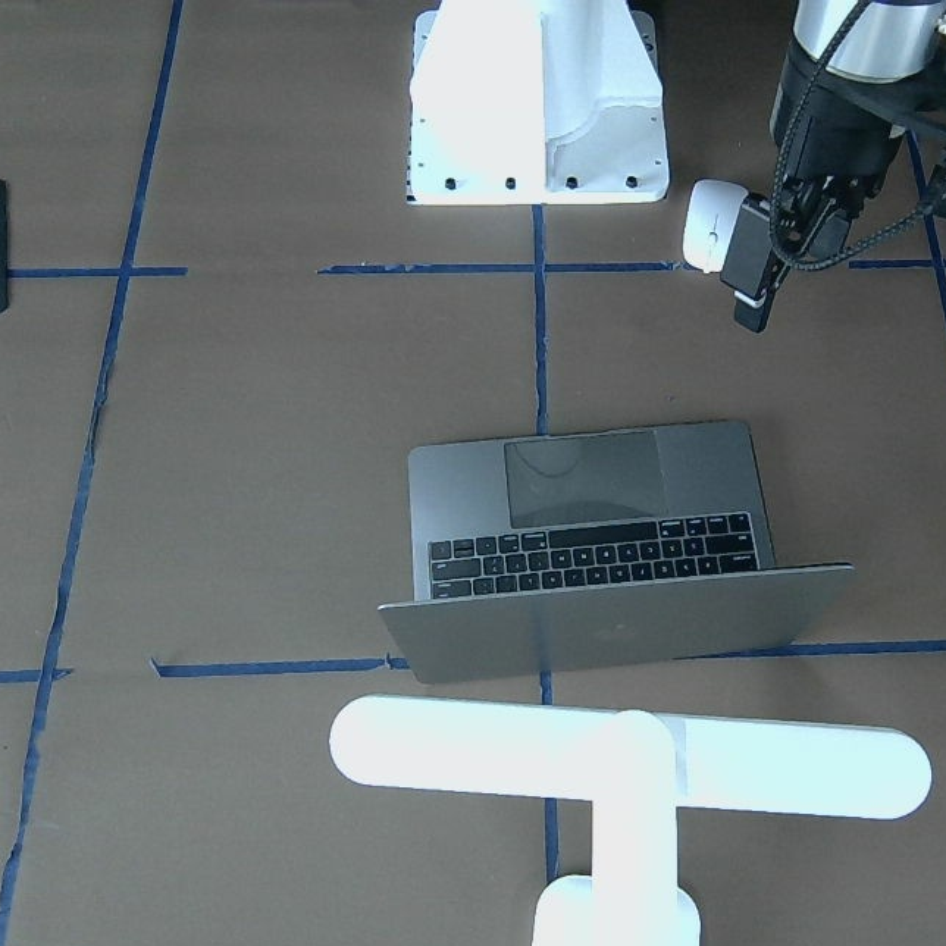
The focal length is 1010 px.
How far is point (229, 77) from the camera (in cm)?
107.9
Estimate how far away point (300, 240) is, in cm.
100.6
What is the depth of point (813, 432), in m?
0.935
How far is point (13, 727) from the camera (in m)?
0.795
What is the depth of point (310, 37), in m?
1.118
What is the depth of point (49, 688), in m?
0.809
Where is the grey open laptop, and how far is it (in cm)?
(494, 573), 85.2 cm
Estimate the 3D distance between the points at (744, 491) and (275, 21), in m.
0.753
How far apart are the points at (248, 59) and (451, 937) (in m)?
0.921
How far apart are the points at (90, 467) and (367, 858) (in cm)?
42.5
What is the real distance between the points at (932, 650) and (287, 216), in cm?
74.1
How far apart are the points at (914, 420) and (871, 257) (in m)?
0.187
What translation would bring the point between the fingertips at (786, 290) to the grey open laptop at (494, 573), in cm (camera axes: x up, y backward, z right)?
-19.5, -17.6, -21.6
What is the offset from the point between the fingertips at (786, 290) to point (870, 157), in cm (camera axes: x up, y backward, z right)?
4.2, 12.3, 2.5
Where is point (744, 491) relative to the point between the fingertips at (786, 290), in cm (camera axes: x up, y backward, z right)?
-12.4, -22.1, 0.0
